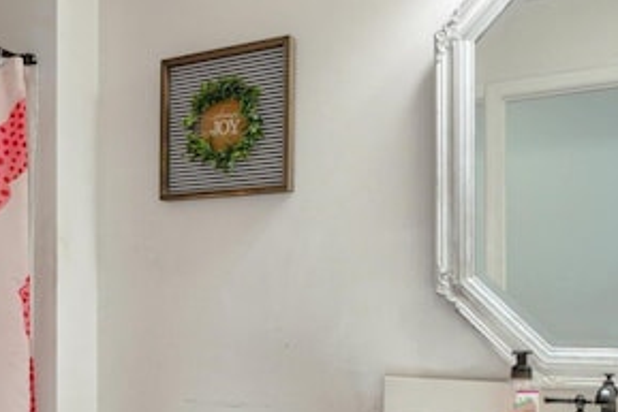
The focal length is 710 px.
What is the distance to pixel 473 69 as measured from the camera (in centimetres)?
176

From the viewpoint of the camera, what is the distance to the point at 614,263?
160cm

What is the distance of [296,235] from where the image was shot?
1.88 m

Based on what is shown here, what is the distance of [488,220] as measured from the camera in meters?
1.71

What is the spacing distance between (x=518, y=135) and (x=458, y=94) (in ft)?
0.53

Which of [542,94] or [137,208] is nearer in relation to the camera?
[542,94]

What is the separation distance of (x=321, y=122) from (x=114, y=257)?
0.74 metres

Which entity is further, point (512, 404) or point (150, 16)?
point (150, 16)

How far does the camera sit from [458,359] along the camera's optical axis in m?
1.68

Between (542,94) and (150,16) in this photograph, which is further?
(150,16)

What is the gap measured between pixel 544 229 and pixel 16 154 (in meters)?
1.36

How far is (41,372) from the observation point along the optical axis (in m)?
1.91

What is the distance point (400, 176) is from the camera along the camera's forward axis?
71.1 inches

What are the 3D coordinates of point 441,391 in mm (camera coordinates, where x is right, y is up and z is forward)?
(299, -429, 1649)

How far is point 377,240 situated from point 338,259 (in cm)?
11

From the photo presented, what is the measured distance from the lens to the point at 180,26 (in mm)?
2104

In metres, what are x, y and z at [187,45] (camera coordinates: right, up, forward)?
(-0.36, 0.46, 2.09)

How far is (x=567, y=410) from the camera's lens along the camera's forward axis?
61.7 inches

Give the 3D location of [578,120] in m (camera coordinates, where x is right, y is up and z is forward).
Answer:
(0.57, 0.17, 1.67)

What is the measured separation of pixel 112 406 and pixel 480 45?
1389 millimetres

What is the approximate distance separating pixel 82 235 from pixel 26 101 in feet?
1.37
